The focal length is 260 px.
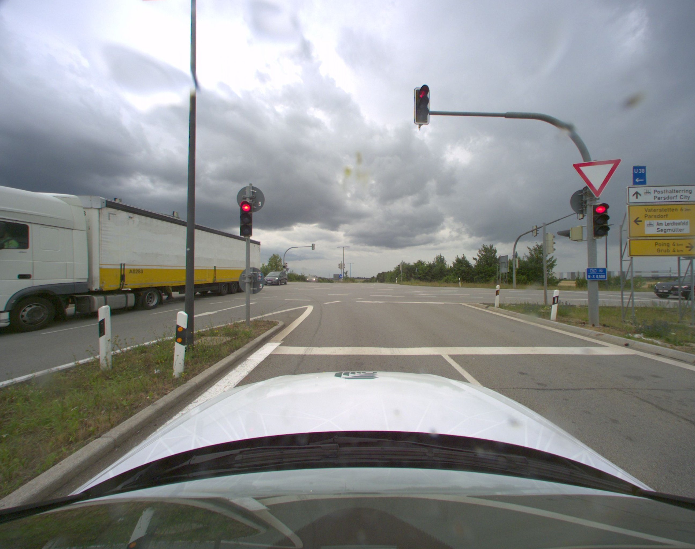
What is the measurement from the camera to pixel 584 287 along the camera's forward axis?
28041 mm

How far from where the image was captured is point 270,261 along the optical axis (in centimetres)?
4956

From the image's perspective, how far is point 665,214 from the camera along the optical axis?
841 centimetres

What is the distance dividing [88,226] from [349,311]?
9.22 meters

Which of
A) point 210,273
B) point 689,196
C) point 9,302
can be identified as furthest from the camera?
point 210,273

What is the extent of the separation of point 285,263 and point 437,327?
3957 centimetres

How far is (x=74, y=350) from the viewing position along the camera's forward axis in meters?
5.25

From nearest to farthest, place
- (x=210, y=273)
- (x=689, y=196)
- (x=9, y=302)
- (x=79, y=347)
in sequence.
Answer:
(x=79, y=347)
(x=9, y=302)
(x=689, y=196)
(x=210, y=273)

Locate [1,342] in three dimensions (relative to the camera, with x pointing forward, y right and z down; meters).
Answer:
(5.90, -7.96, 1.56)

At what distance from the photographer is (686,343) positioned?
4.99m

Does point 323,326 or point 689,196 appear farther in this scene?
point 689,196

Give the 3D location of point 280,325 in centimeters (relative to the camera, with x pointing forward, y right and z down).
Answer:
(715, -199, 142)

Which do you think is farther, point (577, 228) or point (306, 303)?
point (306, 303)

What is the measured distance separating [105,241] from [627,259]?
17.8 m

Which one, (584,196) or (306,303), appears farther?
(306,303)

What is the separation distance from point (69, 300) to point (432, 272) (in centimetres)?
4502

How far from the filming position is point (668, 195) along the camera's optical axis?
27.6ft

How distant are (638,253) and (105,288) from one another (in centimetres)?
1797

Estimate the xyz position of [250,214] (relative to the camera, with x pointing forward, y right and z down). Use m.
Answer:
(6.86, -2.68, -1.52)

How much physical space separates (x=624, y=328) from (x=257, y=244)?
2133 centimetres

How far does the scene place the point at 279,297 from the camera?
15.7 meters

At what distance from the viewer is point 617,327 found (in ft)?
22.3

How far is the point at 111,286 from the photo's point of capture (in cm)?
924
